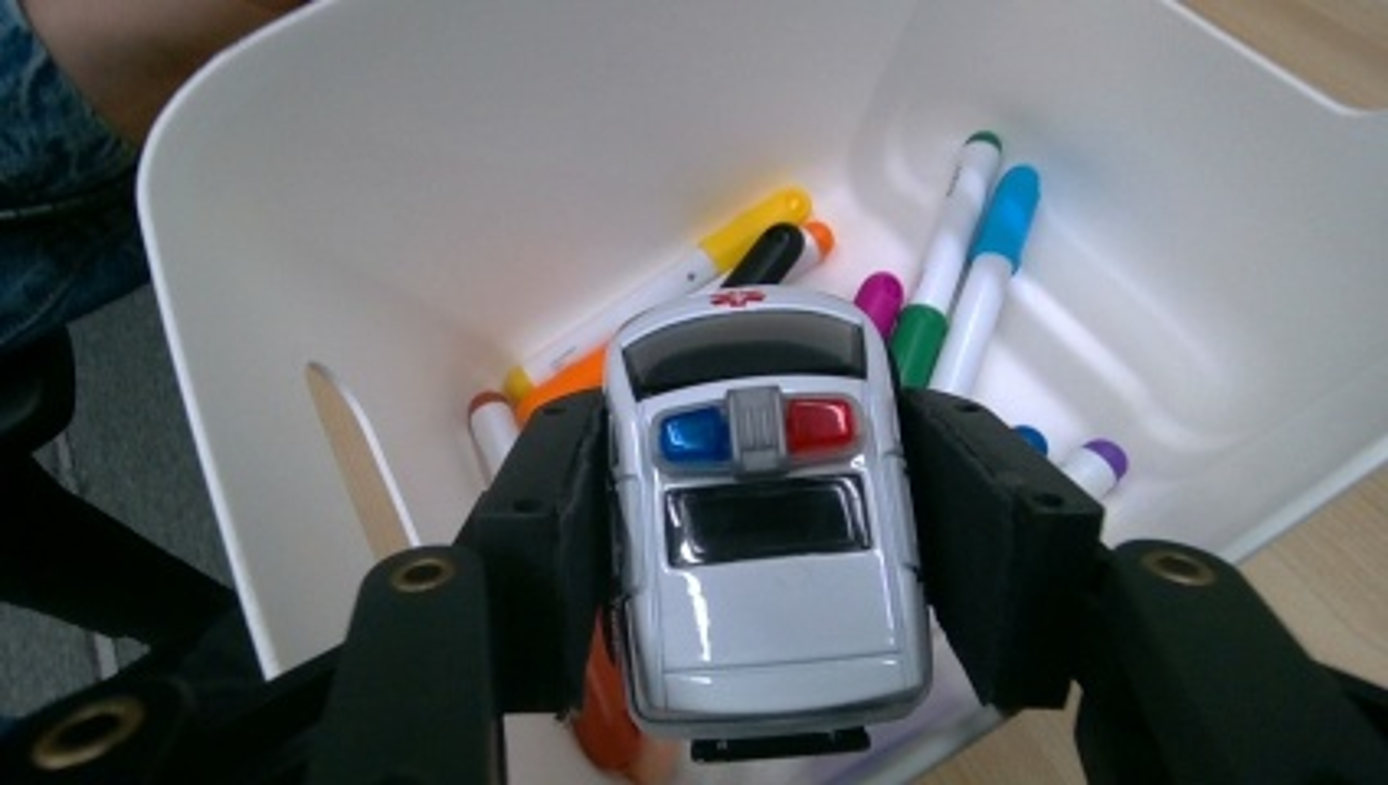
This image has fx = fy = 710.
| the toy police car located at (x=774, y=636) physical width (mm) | 34 |
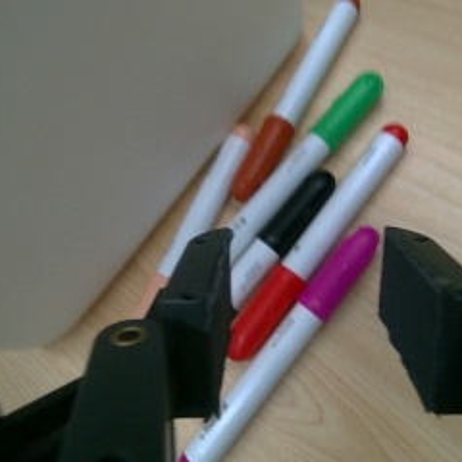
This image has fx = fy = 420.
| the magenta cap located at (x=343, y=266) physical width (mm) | 15 |
